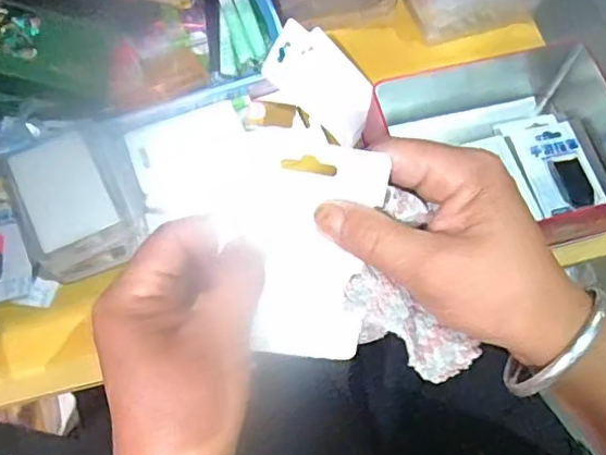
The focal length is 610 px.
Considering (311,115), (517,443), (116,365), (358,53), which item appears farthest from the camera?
(358,53)

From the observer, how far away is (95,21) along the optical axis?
54.8 centimetres

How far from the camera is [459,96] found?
598mm

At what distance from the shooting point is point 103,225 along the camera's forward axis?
47.7 centimetres

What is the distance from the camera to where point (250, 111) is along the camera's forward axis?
0.553m

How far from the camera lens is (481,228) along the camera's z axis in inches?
9.59

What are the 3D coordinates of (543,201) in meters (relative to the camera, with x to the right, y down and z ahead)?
(0.206, -0.022, 0.517)

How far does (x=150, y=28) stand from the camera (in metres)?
0.571

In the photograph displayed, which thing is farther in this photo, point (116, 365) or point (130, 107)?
point (130, 107)

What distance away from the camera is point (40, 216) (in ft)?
1.551

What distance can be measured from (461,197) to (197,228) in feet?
0.373

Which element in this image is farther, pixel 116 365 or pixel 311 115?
pixel 311 115

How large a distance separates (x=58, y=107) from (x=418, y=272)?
413mm

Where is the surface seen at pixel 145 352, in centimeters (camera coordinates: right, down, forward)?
(-6.0, 4.8, 23.5)

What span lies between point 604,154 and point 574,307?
34.1 centimetres

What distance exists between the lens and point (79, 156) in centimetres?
49.3

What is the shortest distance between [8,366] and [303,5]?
16.40 inches

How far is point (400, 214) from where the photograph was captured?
262mm

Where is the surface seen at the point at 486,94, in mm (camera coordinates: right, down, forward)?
(182, -132, 597)

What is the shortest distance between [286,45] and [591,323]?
1.253 feet

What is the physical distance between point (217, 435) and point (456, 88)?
45.9 cm

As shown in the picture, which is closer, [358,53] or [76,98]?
[76,98]

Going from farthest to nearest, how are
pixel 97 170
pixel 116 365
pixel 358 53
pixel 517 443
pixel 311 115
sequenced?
pixel 358 53 → pixel 311 115 → pixel 97 170 → pixel 517 443 → pixel 116 365
